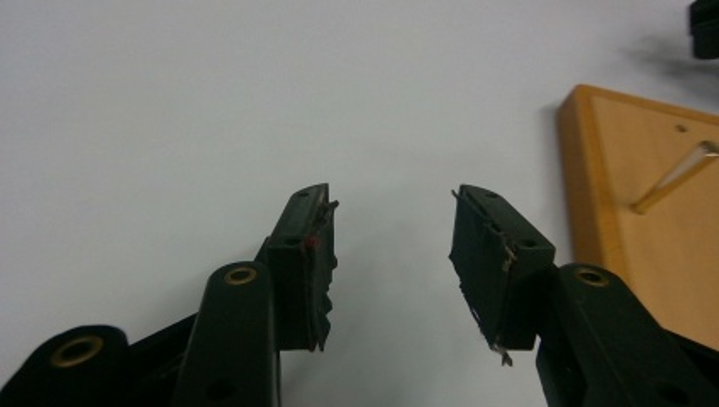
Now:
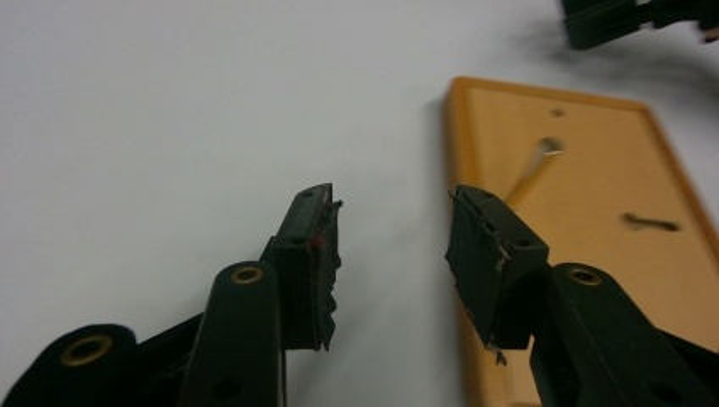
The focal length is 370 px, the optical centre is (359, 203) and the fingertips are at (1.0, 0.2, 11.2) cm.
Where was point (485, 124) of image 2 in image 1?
[611, 131]
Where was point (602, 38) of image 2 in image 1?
out of view
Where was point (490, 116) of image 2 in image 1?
[615, 123]
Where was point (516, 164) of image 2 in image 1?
[644, 170]
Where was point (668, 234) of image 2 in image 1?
out of view
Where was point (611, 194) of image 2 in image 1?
out of view
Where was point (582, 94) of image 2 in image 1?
[703, 113]
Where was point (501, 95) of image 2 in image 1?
[624, 106]
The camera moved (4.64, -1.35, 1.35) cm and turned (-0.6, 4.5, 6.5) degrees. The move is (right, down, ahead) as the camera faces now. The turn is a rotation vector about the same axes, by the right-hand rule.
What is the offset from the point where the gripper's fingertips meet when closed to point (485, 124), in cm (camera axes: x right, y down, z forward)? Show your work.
In image 1: (611, 131)
Lens distortion: small
Without the rotation = (611, 131) rotated by (0.6, -4.5, -6.5) degrees = (562, 105)
Parallax in x = 562 − 485 = 77 px
Pixels from centre = 562 − 359 = 203 px
Depth = (focal length × move right − pixels from centre × move ahead) / parallax = (370 × 4.64 − 203 × 1.35) / 77 = (1716.8 − 274.05) / 77 = 1442.75 / 77 = 18.7 cm
Right of the camera = (x − centre x) × depth / focal length = (485 − 359) × 18.7 / 370 = 6.4 cm
Down from the camera = (y − centre y) × depth / focal length = (124 − 203) × 18.7 / 370 = -4.0 cm
From the fingertips = (right, down, depth) − fingertips = (6.4, -4.0, 18.7) − (1.0, 0.2, 11.2) = (5.4, -4.2, 7.5) cm
Between the fingers? no
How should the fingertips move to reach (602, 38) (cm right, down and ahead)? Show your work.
In image 1: out of view, so can't triangulate
Estimated depth ≈ 23.0 cm
Right of the camera ≈ 15.3 cm
Down from the camera ≈ -10.4 cm
From the fingertips = (right, down, depth) − fingertips = (15.3, -10.4, 23.0) − (1.0, 0.2, 11.2) = (14.3, -10.6, 11.8) cm
Between the fingers? no
